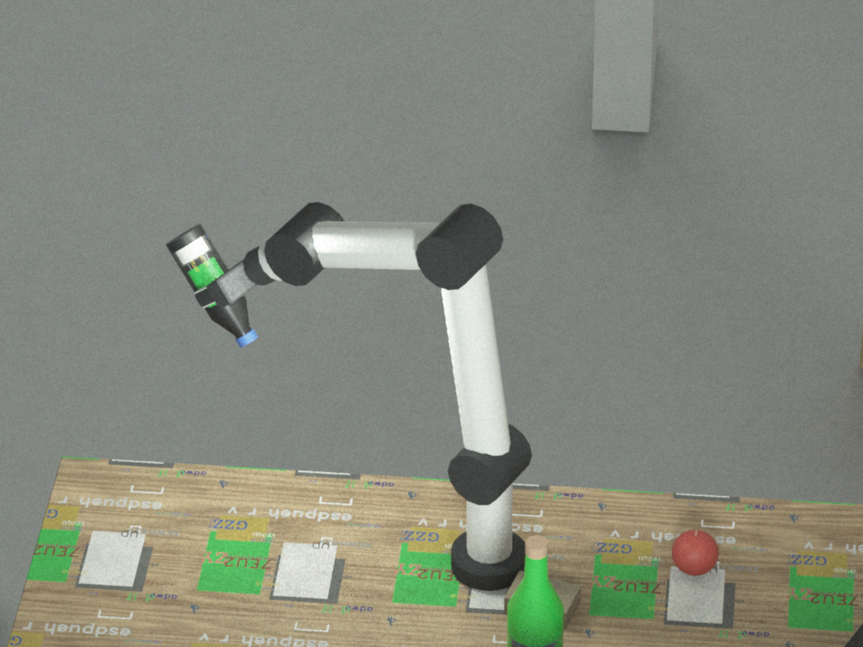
Input: How far is the bottle @ 204,272 from point 682,551?
Output: Roughly 2.6 ft in a straight line.
Input: Is point 516,392 more remote from the camera than point 561,590? Return a boolean.
Output: True
Input: Is the bottle @ 204,272 less than 9 ft away from where the picture was taken? Return a boolean.
Output: False
Input: what is distance of point 464,575 to the camera
Output: It's 17.2 ft away.
